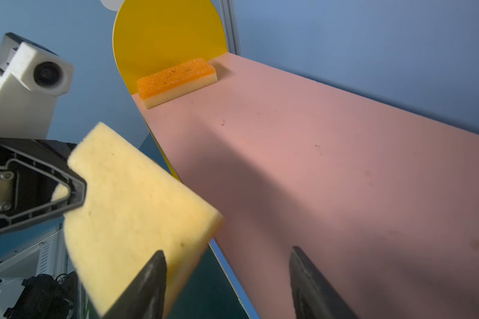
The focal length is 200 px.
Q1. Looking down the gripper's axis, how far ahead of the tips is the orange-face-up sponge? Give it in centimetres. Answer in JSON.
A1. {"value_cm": 23.8}

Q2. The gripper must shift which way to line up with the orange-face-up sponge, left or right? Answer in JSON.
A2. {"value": "left"}

